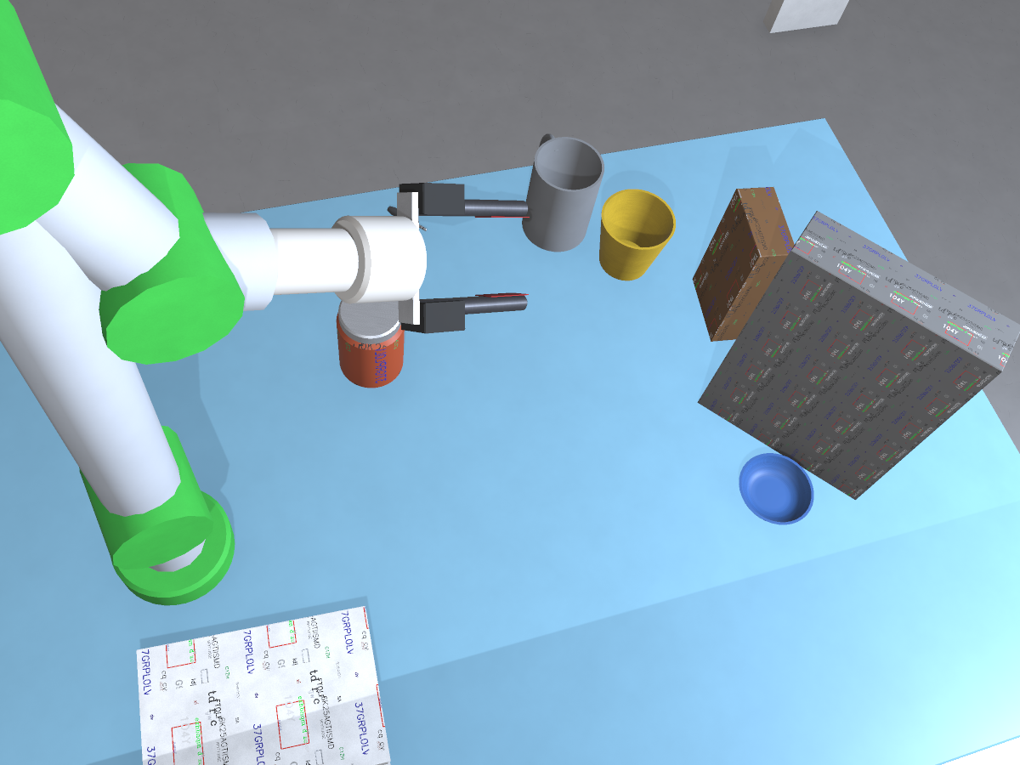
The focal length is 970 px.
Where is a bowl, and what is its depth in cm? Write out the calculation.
Location: (776, 489)
Edge pixels: (748, 461), (804, 517)
Apparent size = √((804 - 748)² + (517 - 461)²) = 79 px
True size ≈ 8.4 cm
Depth = focal length · true size / apparent size = 970 · 8.4 / 79 = 103.1 cm
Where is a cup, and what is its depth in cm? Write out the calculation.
Location: (635, 229)
Edge pixels: (635, 279), (640, 190)
Apparent size = √((640 - 635)² + (279 - 190)²) = 89 px
True size ≈ 10.6 cm
Depth = focal length · true size / apparent size = 970 · 10.6 / 89 = 115.5 cm
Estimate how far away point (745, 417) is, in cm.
109.0
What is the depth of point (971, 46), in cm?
241.5
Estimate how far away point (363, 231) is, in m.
0.688
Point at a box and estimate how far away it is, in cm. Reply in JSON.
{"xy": [741, 261], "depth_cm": 105.8}
